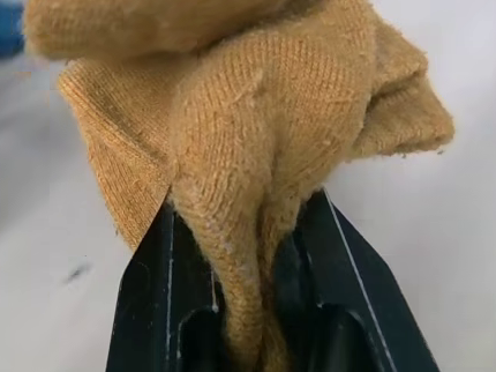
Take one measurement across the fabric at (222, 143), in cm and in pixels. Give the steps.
Real span ≈ 7.7 cm
Edges: (106, 201), (417, 49)
Span in the image = √((417 − 106)² + (201 − 49)²) = 346 px
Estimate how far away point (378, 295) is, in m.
0.06
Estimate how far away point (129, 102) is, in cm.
10.0
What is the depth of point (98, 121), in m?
0.10
